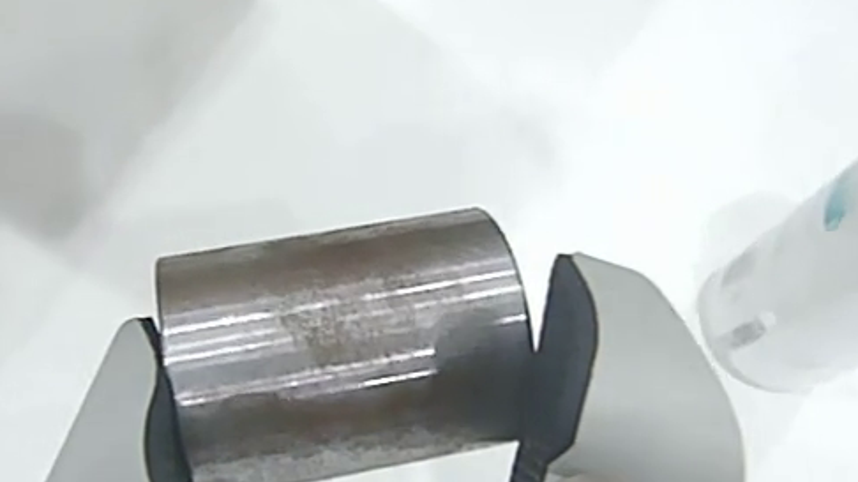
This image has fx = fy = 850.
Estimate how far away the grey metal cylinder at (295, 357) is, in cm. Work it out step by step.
Actual size ≈ 4.6 cm
Edge pixels: (171, 382), (526, 313)
Size in pixels = √((526 − 171)² + (382 − 313)²) = 362 px
Depth = focal length × actual size / size in pixels = 850 × 4.6 / 362 = 10.8 cm
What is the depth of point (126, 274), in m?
0.228
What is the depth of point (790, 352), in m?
0.192
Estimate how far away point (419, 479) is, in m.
0.215
